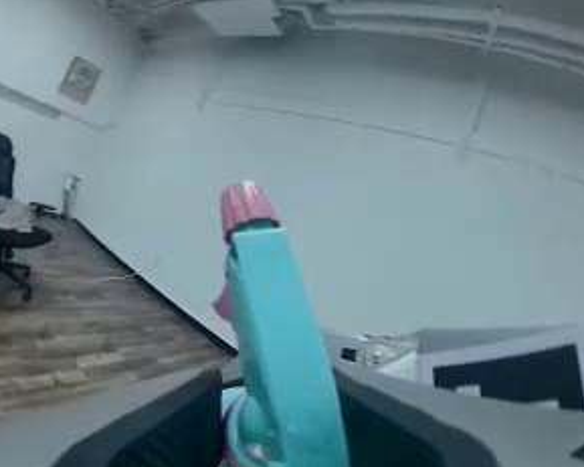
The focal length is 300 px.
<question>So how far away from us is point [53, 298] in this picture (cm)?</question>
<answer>223.1 cm</answer>
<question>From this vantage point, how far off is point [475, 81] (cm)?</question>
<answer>224.2 cm</answer>
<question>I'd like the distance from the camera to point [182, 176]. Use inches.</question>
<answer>136.4 in</answer>
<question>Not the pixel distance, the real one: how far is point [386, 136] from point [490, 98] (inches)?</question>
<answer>37.3 in</answer>
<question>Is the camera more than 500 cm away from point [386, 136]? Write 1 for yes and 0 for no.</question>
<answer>0</answer>
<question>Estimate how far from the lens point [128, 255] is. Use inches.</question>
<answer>145.4 in</answer>
